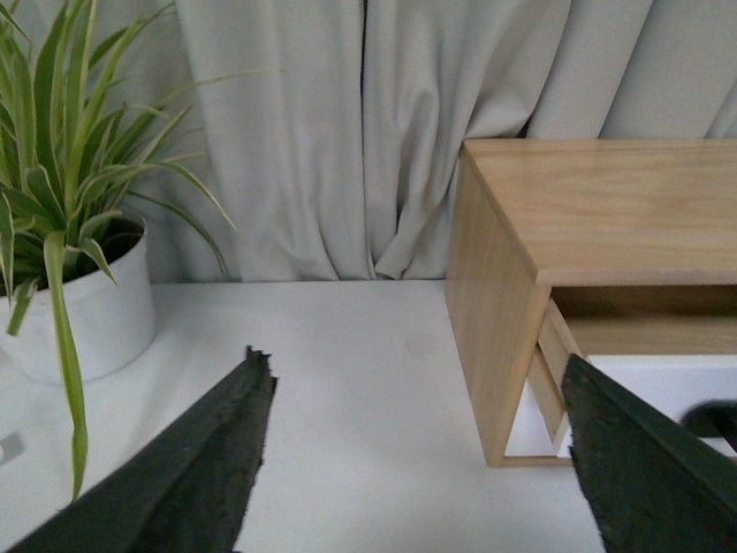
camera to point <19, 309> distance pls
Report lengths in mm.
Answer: 359 mm
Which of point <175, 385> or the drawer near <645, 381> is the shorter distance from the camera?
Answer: the drawer near <645, 381>
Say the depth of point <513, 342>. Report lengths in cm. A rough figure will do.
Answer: 33 cm
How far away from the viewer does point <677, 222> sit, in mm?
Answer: 337 mm
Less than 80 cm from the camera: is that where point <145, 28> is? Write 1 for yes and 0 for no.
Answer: 1
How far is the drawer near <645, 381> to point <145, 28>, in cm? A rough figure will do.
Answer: 51 cm
